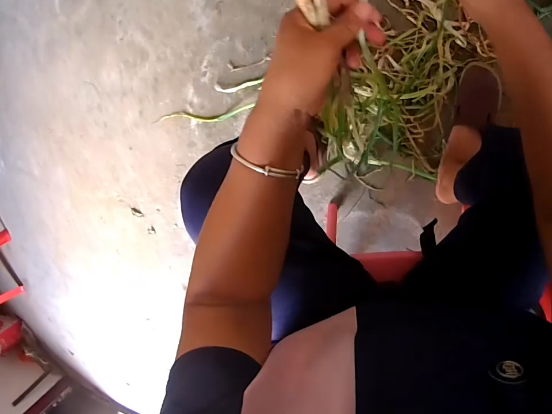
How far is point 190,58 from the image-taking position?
2.694ft

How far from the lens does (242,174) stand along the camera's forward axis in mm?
295

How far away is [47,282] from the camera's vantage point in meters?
1.354

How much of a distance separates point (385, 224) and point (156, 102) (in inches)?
26.37

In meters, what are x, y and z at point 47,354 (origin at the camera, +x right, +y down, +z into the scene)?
(-1.282, 0.885, 1.575)

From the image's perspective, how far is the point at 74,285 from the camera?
4.172ft

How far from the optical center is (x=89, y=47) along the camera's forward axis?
890 millimetres

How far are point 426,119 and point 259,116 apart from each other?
1.872 feet

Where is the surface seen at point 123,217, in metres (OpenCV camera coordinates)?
(-0.486, 0.043, 1.055)

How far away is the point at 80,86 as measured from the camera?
3.106 ft

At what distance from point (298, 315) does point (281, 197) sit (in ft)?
0.707

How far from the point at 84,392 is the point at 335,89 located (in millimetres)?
2082

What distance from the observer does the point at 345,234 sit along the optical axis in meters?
0.878

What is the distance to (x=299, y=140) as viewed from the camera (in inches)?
11.56

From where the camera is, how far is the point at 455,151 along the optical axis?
0.645 meters

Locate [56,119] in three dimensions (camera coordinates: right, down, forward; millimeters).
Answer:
(-761, -280, 1025)
